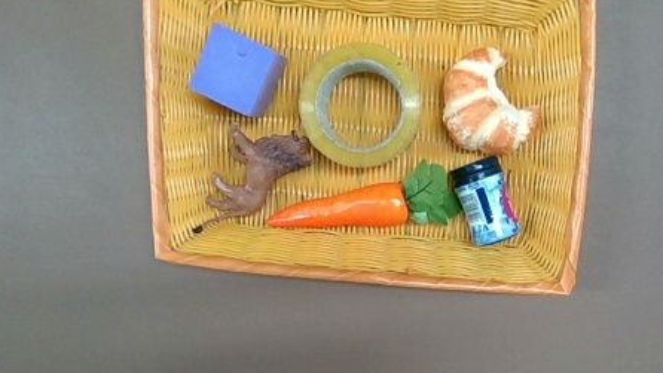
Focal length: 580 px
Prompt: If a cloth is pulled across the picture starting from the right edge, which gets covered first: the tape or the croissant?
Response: the croissant

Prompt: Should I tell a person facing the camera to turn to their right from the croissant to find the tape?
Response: yes

